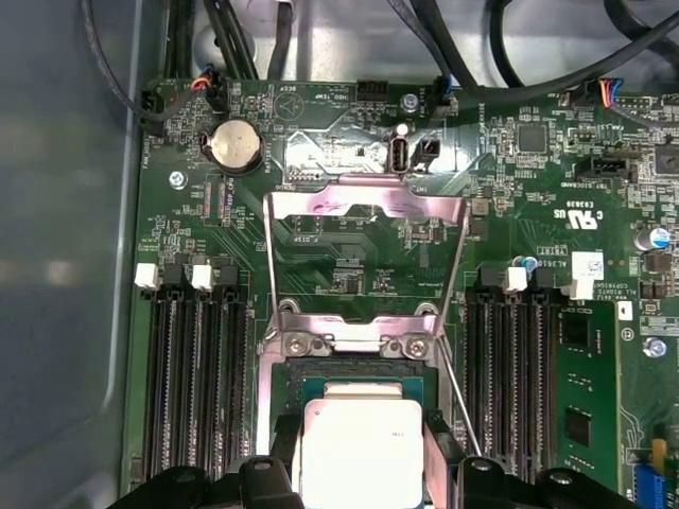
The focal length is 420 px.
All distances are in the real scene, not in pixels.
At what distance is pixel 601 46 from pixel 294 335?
19.1 centimetres

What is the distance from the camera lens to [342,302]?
16.8 cm

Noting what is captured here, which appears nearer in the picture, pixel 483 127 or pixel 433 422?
pixel 433 422

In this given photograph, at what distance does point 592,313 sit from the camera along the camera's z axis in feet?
0.477

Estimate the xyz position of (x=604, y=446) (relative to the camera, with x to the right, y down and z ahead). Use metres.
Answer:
(0.088, 0.062, 0.138)

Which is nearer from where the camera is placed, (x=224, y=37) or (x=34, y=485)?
(x=34, y=485)

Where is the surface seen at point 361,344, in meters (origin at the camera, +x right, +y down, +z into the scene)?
(0.009, 0.033, 0.162)

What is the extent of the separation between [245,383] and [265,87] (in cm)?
12.1

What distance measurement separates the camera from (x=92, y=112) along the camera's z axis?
0.143m

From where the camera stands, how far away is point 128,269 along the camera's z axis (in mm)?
167

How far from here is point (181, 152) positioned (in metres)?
0.173

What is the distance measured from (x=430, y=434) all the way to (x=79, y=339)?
0.394ft

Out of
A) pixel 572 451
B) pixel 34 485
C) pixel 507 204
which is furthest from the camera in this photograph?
pixel 507 204

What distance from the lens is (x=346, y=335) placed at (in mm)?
162

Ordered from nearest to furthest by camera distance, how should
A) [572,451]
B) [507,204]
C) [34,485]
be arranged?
[34,485] → [572,451] → [507,204]

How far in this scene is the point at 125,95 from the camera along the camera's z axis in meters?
0.151

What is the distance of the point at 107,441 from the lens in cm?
15.6

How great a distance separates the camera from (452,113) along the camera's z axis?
176 millimetres

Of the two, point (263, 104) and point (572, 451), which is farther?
point (263, 104)

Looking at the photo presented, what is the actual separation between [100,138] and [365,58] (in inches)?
4.60

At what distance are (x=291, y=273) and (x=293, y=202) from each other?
0.052 meters

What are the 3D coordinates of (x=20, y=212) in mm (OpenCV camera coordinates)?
(-85, -12, 111)

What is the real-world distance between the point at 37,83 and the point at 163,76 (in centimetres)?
8.0
